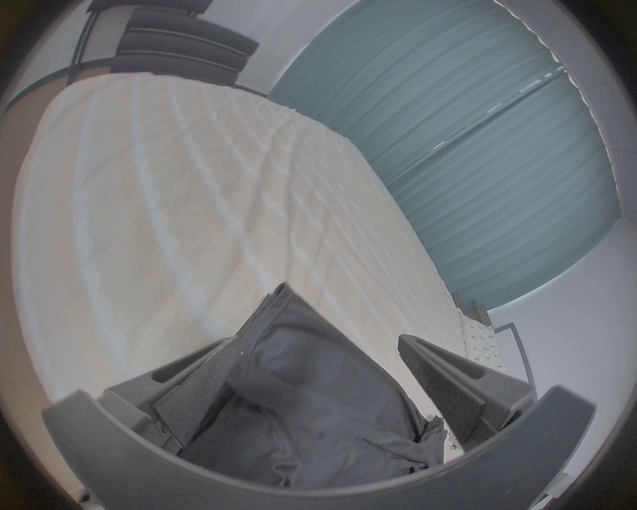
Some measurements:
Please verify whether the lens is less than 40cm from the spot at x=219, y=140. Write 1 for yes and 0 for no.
1

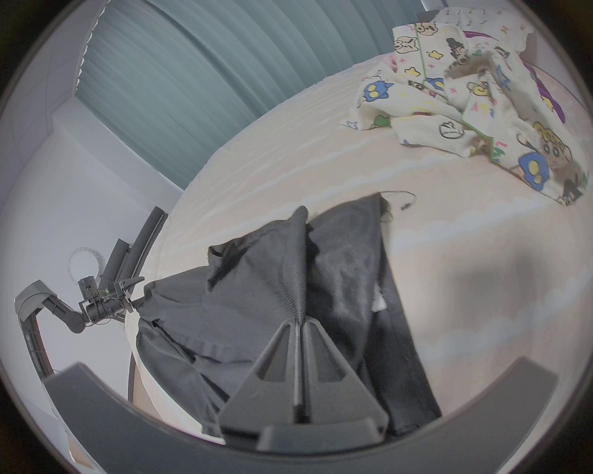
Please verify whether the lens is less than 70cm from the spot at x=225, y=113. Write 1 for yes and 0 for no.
0

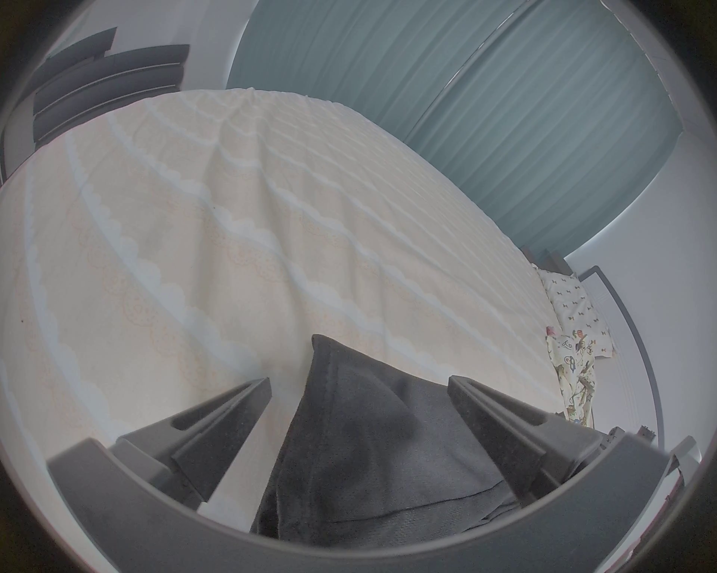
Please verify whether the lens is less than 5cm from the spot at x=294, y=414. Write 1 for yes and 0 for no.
0

